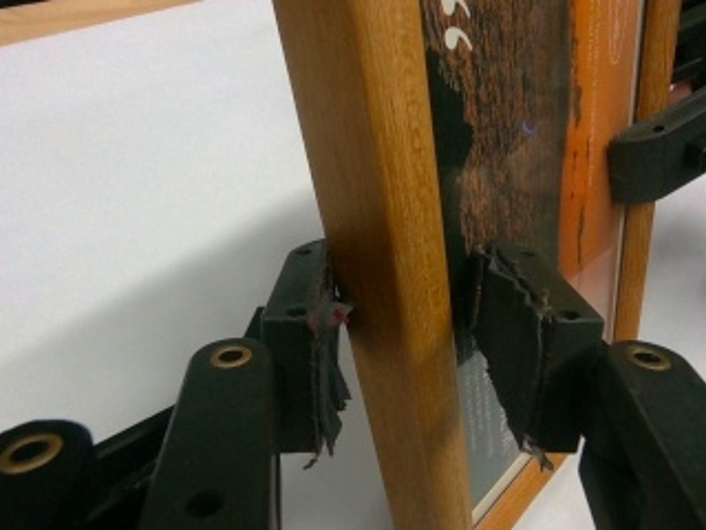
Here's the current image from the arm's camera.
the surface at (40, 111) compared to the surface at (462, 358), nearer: the surface at (462, 358)
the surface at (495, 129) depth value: 91 mm
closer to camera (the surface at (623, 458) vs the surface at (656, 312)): the surface at (623, 458)
